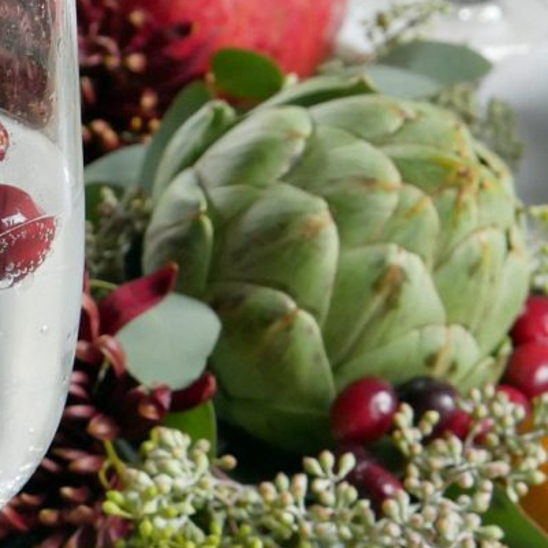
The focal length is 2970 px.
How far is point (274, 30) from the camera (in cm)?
94.7
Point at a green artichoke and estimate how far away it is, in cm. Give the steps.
Pixel: (338, 250)
Edge pixels: (148, 224), (526, 272)
Apparent size = sqrt((526 - 148)^2 + (272 - 224)^2) = 381 px
Physical size: about 9.7 cm
Depth = focal length * physical size / apparent size = 2970 * 9.7 / 381 = 75.6 cm
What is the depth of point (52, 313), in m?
0.627
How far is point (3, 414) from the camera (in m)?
0.626
